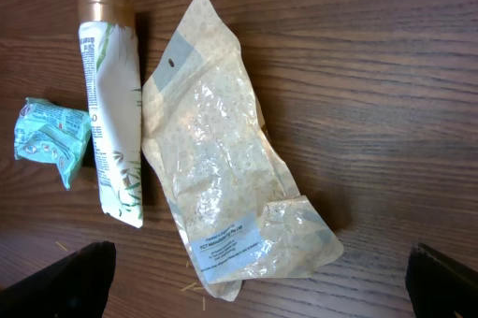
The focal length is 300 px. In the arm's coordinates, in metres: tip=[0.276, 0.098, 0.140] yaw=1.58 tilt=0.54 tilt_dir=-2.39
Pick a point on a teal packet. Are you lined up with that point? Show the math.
Teal packet: at (51, 131)
Going straight down, the gripper lands at: (333, 186)
Error right in the picture ≈ -0.300 m
Error up in the picture ≈ 0.044 m
Picture right, in the arm's axes = (cos(yaw), sin(yaw)) = (cos(1.58), sin(1.58)) = (-0.009, 1.000)
Picture up, in the arm's axes = (-sin(yaw), cos(yaw)) = (-1.000, -0.009)
Move = error right × picture right + error up × picture up = -0.300 × (-0.009, 1.000) + 0.044 × (-1.000, -0.009) = (-0.041, -0.300) m
New position = tip + move = (0.276, 0.098) + (-0.041, -0.300) = (0.235, -0.202) m
Length of the move = √((-0.041)² + (-0.300)²) = 0.303 m
Lined up (within 0.02 m)? 0.303 ≥ 0.02, so no
